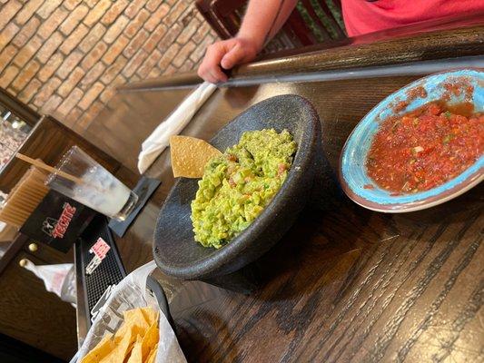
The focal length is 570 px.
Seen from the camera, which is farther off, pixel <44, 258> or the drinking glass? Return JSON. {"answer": "pixel <44, 258>"}
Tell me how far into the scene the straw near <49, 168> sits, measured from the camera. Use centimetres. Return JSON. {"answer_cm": 84.8}
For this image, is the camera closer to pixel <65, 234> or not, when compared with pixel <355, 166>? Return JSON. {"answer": false}
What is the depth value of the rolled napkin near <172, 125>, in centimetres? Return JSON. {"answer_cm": 89.7}
